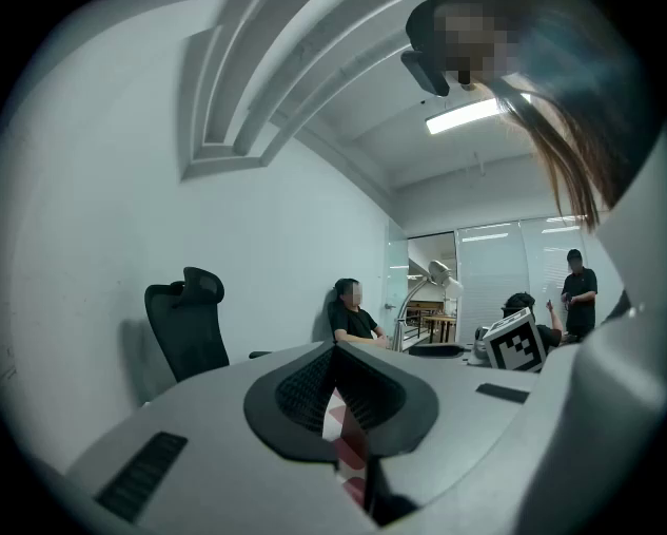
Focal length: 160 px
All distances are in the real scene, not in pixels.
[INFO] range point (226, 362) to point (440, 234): 11 feet
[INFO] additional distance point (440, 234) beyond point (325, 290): 4 feet
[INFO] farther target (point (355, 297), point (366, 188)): point (366, 188)
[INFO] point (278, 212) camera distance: 4 feet
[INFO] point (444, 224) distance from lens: 8 feet
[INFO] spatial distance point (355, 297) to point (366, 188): 6 feet
